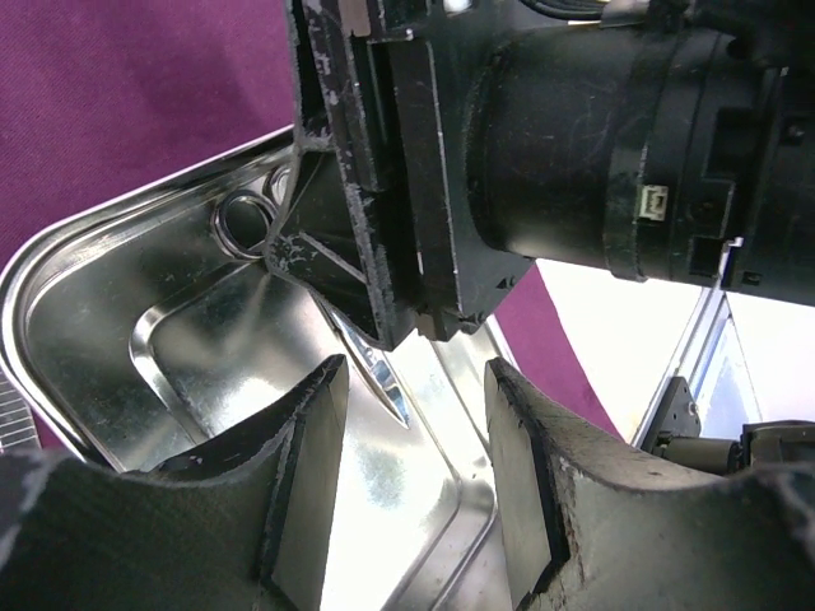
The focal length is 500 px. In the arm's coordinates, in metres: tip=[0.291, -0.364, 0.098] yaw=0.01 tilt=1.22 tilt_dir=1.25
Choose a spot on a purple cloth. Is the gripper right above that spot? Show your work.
Purple cloth: at (122, 92)
Going straight down, the gripper lands at: (291, 384)
Offset right in the picture ≈ -0.076 m
Offset up in the picture ≈ 0.099 m
Picture right, in the arm's axes = (cos(yaw), sin(yaw)) = (cos(0.01), sin(0.01)) = (1.000, 0.010)
Picture up, in the arm's axes = (-sin(yaw), cos(yaw)) = (-0.010, 1.000)
Move = offset right * picture right + offset up * picture up = -0.076 * (1.000, 0.010) + 0.099 * (-0.010, 1.000) = (-0.077, 0.098) m
New position = tip + move = (0.291, -0.364) + (-0.077, 0.098) = (0.214, -0.266) m
Length of the move = sqrt((-0.077)^2 + 0.098^2) = 0.125 m
Lined up (within 0.02 m)? 0.125 >= 0.02, so no
